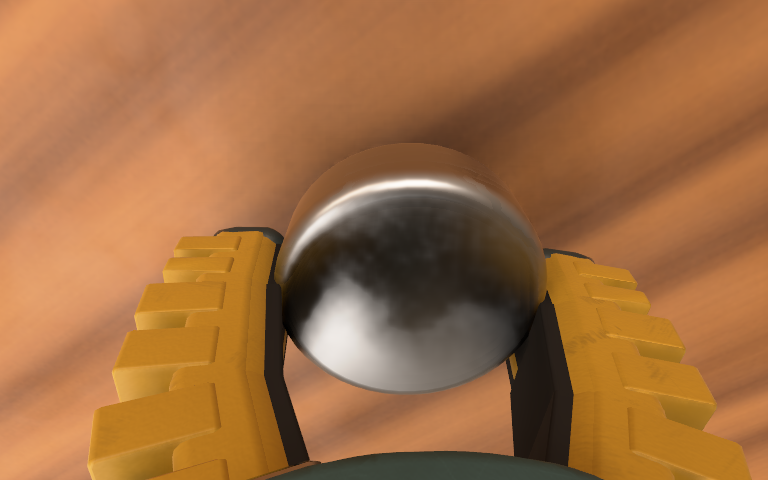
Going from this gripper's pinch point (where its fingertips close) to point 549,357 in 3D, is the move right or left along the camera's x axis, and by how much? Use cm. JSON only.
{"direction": "right", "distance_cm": 2.6}

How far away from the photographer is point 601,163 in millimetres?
137

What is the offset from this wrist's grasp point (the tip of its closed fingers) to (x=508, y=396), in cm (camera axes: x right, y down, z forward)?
(4.5, 4.5, 6.9)

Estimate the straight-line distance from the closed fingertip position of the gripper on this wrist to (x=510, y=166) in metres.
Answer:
0.055

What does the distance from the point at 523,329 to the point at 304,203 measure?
5.6cm

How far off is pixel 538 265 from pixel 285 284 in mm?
53

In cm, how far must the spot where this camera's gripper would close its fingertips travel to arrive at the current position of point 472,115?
5.8

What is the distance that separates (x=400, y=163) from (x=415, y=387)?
5.5cm

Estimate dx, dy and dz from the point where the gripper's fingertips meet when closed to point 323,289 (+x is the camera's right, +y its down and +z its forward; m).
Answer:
(-0.017, -0.007, -0.020)

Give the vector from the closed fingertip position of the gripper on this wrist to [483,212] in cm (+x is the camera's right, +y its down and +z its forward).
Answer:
(1.4, -2.3, -2.8)

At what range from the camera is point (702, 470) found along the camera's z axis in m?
0.064

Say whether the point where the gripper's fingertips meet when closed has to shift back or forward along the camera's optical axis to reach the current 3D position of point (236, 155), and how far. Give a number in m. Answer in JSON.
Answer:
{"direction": "forward", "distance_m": 0.018}

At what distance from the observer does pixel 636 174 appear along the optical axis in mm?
139

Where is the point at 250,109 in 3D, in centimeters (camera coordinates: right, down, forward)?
(-3.7, -3.6, 12.8)

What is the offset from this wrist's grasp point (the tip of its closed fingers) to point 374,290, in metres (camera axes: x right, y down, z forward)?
(-0.007, -0.007, -0.019)

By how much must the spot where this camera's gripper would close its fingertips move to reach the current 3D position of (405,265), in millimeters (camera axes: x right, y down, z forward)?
(0, -13, -22)

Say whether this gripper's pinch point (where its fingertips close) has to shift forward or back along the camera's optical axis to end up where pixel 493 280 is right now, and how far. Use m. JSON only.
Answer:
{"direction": "back", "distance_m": 0.020}

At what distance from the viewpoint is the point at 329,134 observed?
0.432 feet

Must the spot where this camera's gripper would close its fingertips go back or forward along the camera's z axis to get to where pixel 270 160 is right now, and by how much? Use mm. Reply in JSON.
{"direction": "forward", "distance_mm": 19}

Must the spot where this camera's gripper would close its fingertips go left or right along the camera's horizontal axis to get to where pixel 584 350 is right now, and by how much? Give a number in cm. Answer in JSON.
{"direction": "right", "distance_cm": 3.2}
